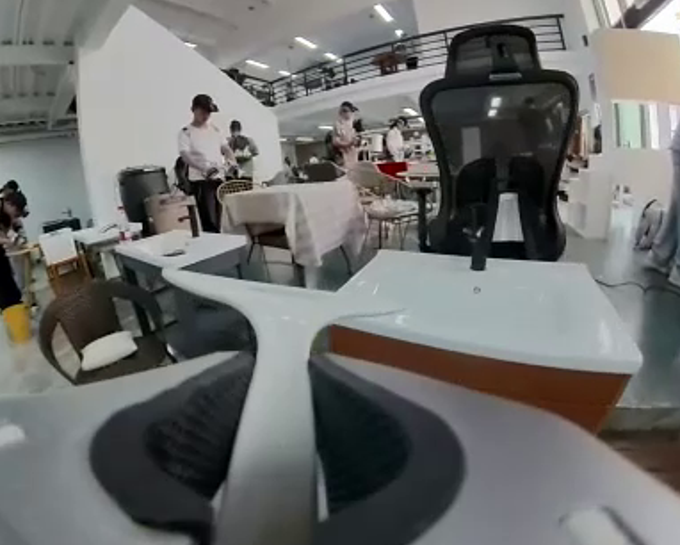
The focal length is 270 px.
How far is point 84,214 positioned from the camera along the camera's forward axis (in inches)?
151.47

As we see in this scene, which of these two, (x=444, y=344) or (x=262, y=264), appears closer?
(x=444, y=344)

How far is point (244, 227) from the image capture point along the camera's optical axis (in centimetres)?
170.2

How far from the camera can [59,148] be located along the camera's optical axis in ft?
10.233

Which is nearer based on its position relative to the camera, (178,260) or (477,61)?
(477,61)

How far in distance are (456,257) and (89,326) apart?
1.571 m

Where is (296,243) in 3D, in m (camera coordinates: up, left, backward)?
(0.152, 0.227, -1.402)

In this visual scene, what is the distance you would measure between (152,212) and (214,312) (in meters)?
2.079

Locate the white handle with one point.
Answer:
(267, 357)

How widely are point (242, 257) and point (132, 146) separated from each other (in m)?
2.555

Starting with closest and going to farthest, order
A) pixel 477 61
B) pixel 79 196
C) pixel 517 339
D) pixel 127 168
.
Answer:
pixel 517 339
pixel 477 61
pixel 127 168
pixel 79 196

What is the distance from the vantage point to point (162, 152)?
8.943ft

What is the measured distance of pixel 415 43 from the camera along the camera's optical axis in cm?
496.3

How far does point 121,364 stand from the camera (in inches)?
36.60

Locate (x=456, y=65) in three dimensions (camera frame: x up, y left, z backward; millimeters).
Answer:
(650, -418, -714)

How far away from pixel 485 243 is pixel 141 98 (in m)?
3.722

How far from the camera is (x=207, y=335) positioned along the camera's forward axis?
47.25 inches

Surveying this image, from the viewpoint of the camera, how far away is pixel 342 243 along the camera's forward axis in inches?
69.06
